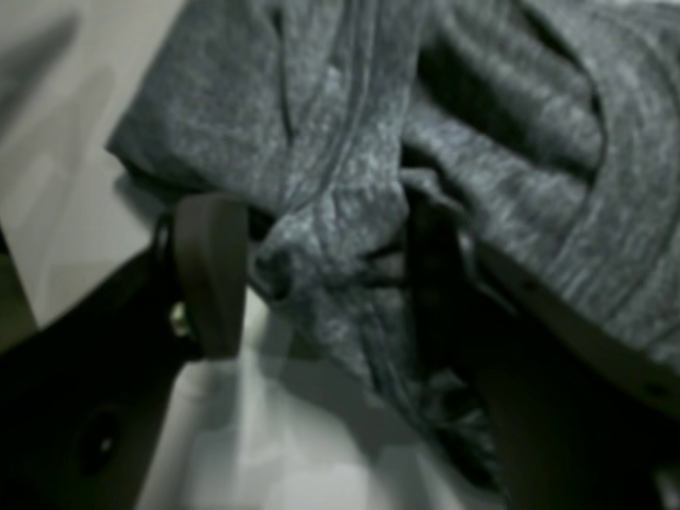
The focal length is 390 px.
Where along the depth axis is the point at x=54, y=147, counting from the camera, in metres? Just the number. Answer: 0.199
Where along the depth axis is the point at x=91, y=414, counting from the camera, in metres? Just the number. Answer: 0.062
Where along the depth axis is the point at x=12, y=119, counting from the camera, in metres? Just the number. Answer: 0.209
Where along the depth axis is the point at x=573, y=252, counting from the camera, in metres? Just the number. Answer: 0.122
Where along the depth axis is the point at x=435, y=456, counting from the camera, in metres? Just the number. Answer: 0.138
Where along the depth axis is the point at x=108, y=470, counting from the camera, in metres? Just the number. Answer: 0.067
